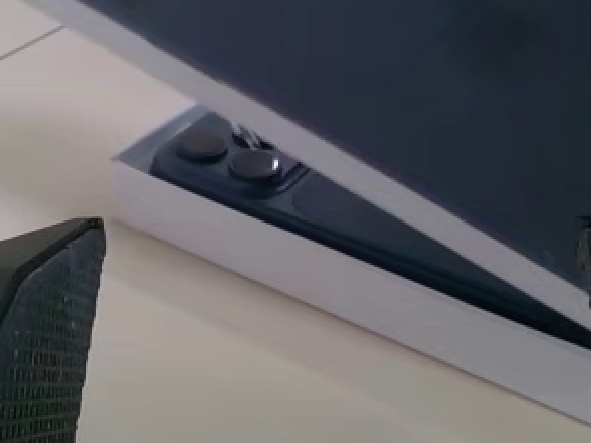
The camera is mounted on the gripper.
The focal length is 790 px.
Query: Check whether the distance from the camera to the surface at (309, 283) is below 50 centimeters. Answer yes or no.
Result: Yes.
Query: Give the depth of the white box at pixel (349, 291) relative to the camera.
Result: 21.5 centimeters.
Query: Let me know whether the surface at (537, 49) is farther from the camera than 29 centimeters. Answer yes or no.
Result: No.
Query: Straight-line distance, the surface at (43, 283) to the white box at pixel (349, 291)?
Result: 14.2 centimeters.
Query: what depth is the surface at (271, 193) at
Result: 22.4 centimeters.
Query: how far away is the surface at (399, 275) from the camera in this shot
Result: 20.1 centimeters.
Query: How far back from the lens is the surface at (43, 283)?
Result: 8.0 centimeters.
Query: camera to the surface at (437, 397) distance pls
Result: 20.6 centimeters.
